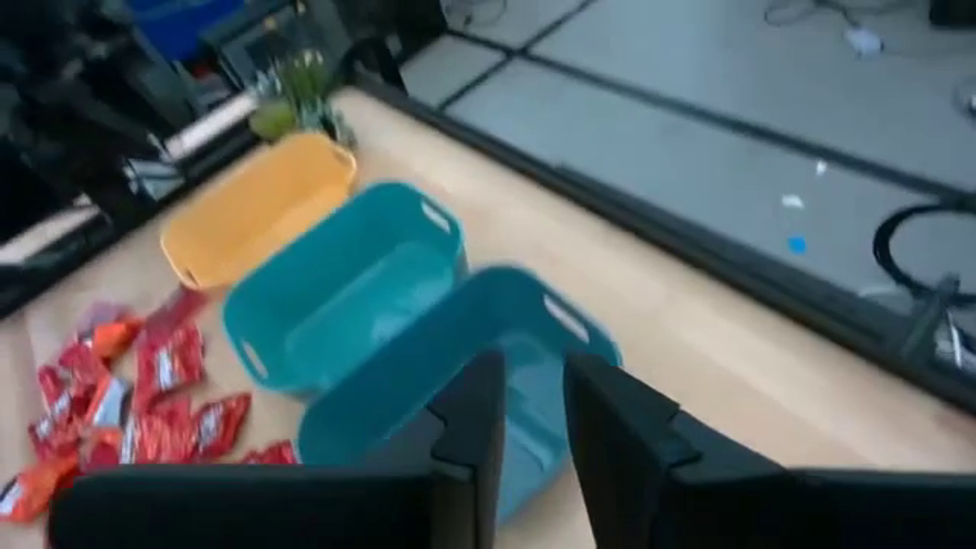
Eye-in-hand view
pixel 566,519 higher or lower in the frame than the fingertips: Lower
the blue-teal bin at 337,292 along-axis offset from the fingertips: 36.7cm
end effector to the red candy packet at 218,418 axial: 26.7cm
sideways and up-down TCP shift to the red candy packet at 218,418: 25.3cm left, 21.5cm down
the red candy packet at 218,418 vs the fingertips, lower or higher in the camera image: Lower
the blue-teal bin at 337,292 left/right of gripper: Left
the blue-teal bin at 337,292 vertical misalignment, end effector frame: 13.4cm down
